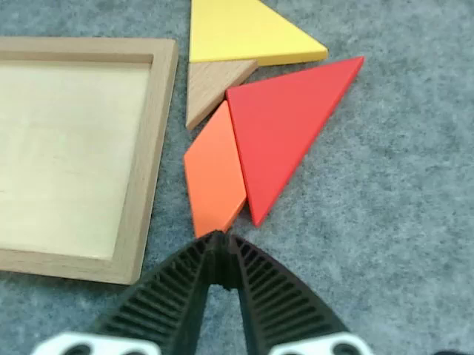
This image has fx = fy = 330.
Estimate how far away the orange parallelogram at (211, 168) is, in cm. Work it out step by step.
Actual size ≈ 2.5 cm
Endpoints: (185, 173), (240, 163)
Size in the image = √((240 − 185)² + (173 − 163)²) = 56 px
Distance from the camera = focal length × actual size ÷ size in the image = 330 × 2.5 ÷ 56 = 14.7 cm
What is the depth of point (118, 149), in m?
0.157
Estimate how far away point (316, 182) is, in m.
0.151
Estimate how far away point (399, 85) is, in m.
0.160
